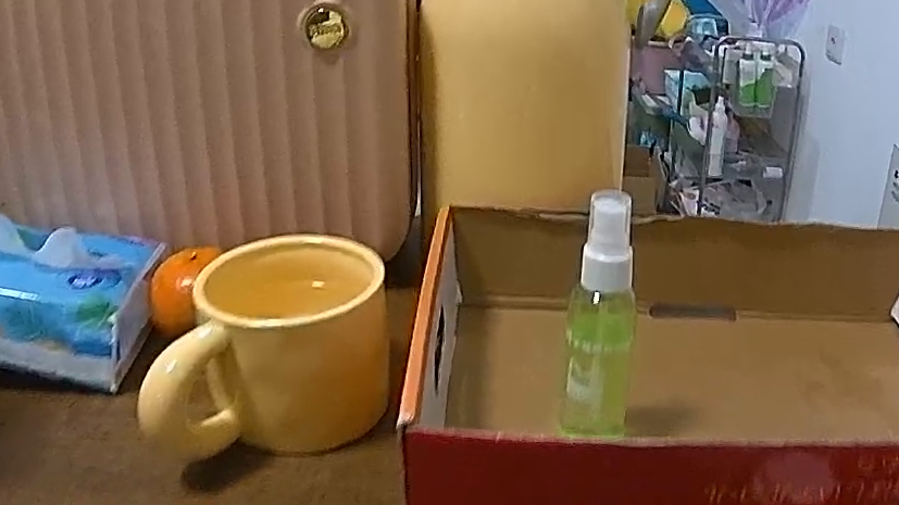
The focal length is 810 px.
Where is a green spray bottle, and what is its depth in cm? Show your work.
Pixel: (599, 327)
Edges: (569, 310), (636, 317)
Size in the image = sqrt((636 - 569)^2 + (317 - 310)^2) = 67 px
Actual size ≈ 3.0 cm
Depth = focal length * actual size / size in the image = 810 * 3.0 / 67 = 36.3 cm
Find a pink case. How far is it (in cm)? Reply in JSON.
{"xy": [186, 99], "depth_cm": 46.8}
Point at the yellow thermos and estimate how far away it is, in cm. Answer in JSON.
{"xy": [523, 23], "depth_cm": 45.4}
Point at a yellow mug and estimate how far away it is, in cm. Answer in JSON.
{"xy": [289, 360], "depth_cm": 36.5}
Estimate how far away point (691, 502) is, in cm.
30.3
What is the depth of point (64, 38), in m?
0.444
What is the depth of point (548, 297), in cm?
51.4
